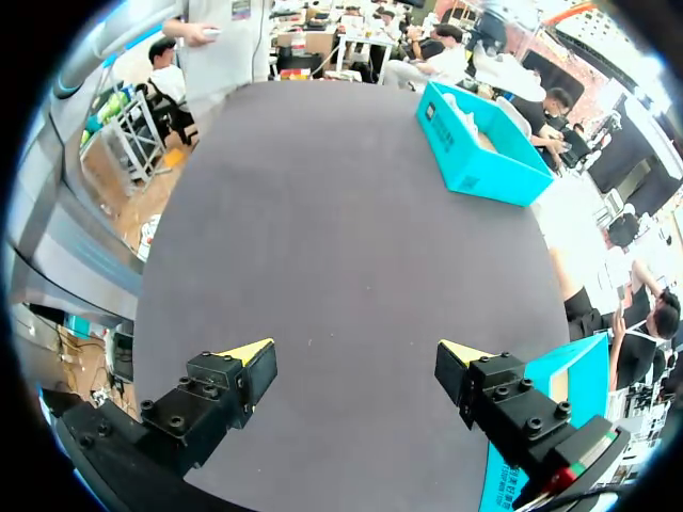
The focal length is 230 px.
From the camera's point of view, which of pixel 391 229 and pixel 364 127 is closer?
pixel 391 229

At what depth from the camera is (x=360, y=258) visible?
36.9 centimetres

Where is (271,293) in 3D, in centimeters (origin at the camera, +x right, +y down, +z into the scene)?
(-13.0, 4.8, 32.3)

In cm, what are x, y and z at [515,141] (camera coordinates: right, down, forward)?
(50.4, -38.4, 50.2)

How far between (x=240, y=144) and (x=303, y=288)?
0.41 m

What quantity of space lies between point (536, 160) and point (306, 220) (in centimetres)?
64.2

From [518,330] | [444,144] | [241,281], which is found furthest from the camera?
[444,144]

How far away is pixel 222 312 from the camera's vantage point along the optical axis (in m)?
0.30

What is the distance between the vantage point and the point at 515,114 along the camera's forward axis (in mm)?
1067

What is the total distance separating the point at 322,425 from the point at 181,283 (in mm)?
321

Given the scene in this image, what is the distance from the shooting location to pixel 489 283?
1.281 ft

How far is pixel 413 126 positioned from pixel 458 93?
0.21 m

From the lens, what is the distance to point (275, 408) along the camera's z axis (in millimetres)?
255

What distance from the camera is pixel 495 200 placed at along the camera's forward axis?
49.4 cm

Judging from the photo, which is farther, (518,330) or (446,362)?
(518,330)

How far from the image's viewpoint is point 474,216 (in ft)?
1.50

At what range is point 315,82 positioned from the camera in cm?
64.0

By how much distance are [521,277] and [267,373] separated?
52.4 centimetres

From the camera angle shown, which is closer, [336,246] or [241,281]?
[241,281]

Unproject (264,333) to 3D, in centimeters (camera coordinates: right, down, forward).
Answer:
(-13.6, 10.4, 29.7)

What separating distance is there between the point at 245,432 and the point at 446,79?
257.7cm

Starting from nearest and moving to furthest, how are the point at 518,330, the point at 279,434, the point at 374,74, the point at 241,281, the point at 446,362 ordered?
the point at 446,362
the point at 279,434
the point at 241,281
the point at 518,330
the point at 374,74

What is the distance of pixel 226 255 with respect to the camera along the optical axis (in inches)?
13.16
